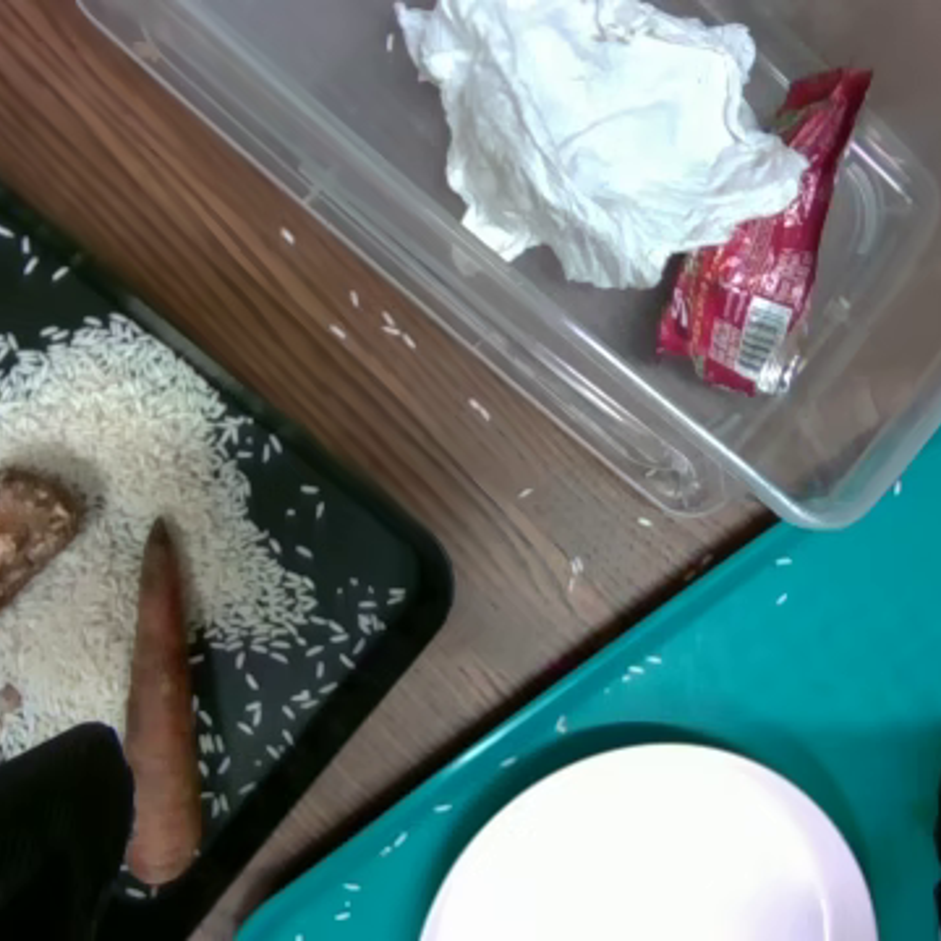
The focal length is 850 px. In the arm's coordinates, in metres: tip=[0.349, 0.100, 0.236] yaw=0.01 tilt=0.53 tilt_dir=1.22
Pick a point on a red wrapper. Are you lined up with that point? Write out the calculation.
Red wrapper: pixel (735, 309)
Going straight down, the gripper lands at: (412, 581)
Offset right in the image ~ 0.123 m
Offset up in the image ~ 0.107 m
Image right, in the arm's axes = (cos(yaw), sin(yaw)) = (cos(0.01), sin(0.01)) = (1.000, 0.010)
Image up, in the arm's axes = (-sin(yaw), cos(yaw)) = (-0.010, 1.000)
Move = offset right * image right + offset up * image up = 0.123 * (1.000, 0.010) + 0.107 * (-0.010, 1.000) = (0.122, 0.108) m
New position = tip + move = (0.349, 0.100) + (0.122, 0.108) = (0.471, 0.208) m
Length of the move = sqrt(0.122**2 + 0.108**2) = 0.163 m
Lined up (within 0.02 m)? 0.163 >= 0.02, so no
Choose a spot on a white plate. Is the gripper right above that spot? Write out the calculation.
White plate: pixel (667, 845)
Going straight down, the gripper lands at: (412, 581)
Offset right in the image ~ 0.102 m
Offset up in the image ~ -0.106 m
Image right, in the arm's axes = (cos(yaw), sin(yaw)) = (cos(0.01), sin(0.01)) = (1.000, 0.010)
Image up, in the arm's axes = (-sin(yaw), cos(yaw)) = (-0.010, 1.000)
Move = offset right * image right + offset up * image up = 0.102 * (1.000, 0.010) + (-0.106) * (-0.010, 1.000) = (0.103, -0.105) m
New position = tip + move = (0.349, 0.100) + (0.103, -0.105) = (0.452, -0.005) m
Length of the move = sqrt(0.103**2 + (-0.105)**2) = 0.147 m
Lined up (within 0.02 m)? 0.147 >= 0.02, so no
